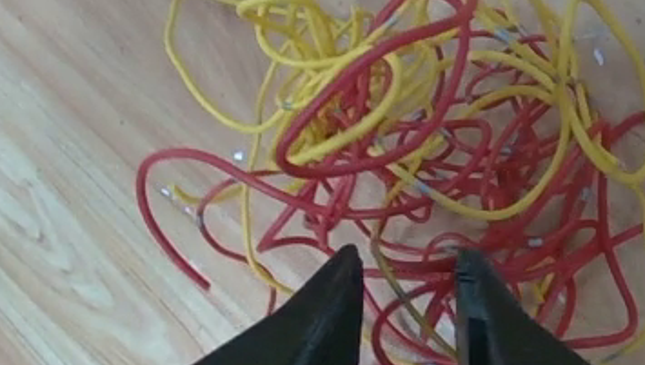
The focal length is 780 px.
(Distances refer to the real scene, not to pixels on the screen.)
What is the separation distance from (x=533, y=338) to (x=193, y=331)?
5.51 inches

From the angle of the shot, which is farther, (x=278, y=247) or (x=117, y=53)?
(x=117, y=53)

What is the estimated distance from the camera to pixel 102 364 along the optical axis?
0.235 m

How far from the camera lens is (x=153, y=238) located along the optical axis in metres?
0.231

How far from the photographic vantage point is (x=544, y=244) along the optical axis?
166 mm

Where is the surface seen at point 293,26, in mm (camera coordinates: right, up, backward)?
(-7, 41, -206)

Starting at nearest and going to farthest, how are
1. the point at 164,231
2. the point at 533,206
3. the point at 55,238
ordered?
1. the point at 533,206
2. the point at 164,231
3. the point at 55,238

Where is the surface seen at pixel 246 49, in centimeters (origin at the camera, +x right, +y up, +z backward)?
(-2.0, 3.7, -22.2)

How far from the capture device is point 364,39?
186 mm

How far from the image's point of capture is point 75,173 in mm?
250

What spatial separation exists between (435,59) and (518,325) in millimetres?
69

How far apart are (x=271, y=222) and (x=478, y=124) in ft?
0.223

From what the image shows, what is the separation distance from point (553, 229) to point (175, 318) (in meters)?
0.110

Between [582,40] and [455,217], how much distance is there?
0.165 feet

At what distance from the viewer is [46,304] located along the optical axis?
249mm

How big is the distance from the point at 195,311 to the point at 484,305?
0.126 meters

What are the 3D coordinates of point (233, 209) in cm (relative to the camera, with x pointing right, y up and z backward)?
(-2.3, -0.7, -21.8)

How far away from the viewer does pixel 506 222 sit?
168mm

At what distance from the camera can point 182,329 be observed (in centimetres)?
22.2

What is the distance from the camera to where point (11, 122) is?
267 mm

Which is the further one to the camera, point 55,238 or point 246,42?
point 55,238

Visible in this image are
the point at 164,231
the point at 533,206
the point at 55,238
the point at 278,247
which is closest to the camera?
the point at 533,206

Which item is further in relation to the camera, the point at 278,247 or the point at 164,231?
the point at 164,231
